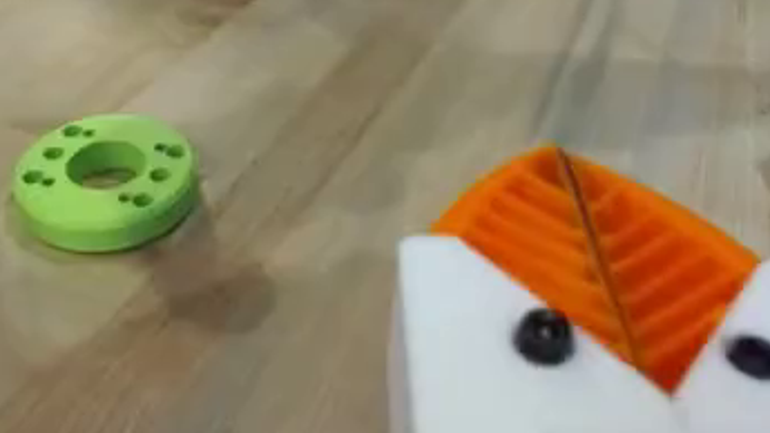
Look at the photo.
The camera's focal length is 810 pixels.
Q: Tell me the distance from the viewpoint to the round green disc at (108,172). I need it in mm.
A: About 425 mm.
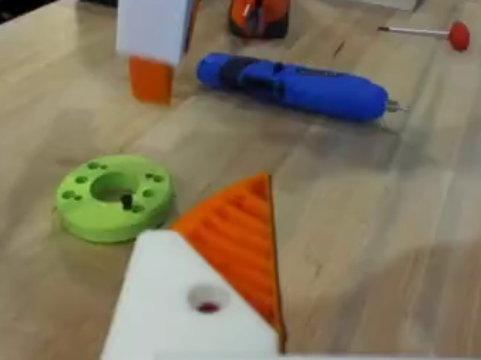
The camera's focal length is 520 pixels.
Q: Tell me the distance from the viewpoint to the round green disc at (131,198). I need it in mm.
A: About 385 mm.
